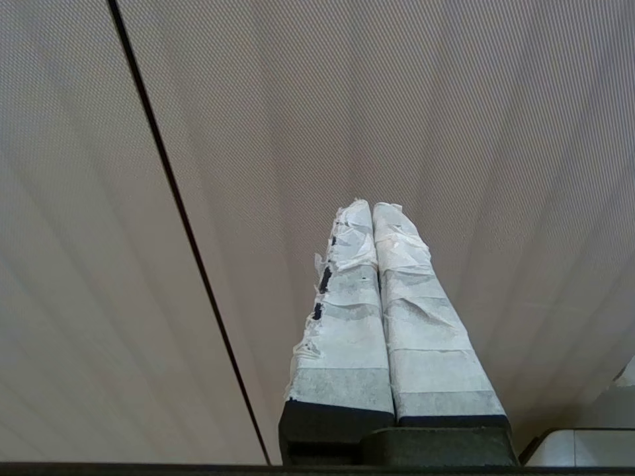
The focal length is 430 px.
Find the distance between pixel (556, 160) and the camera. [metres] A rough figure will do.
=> 0.26 meters
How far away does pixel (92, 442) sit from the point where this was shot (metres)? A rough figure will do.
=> 0.51 meters
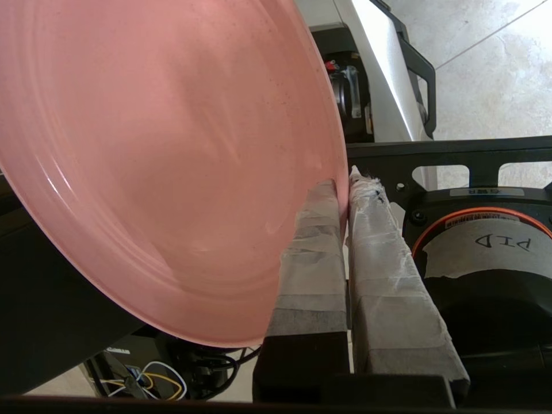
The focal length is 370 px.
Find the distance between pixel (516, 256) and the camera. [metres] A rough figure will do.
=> 0.17 meters
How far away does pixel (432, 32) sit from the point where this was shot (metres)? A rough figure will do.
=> 0.89 meters
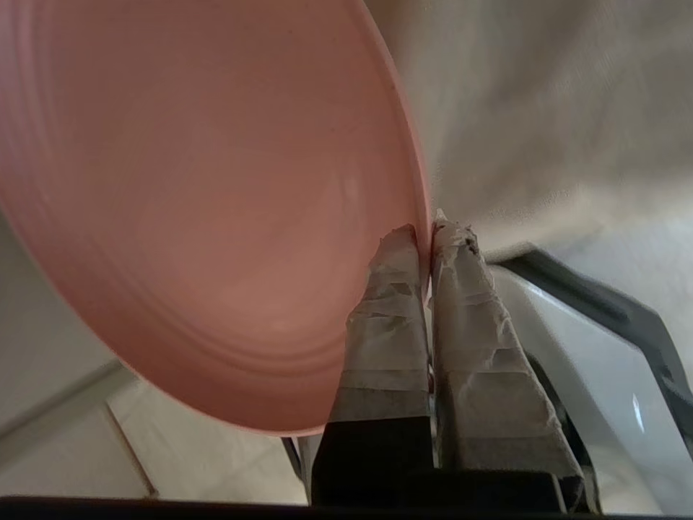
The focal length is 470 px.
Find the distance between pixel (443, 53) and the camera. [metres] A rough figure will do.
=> 0.15 meters
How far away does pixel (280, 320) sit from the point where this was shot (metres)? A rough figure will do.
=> 0.21 meters
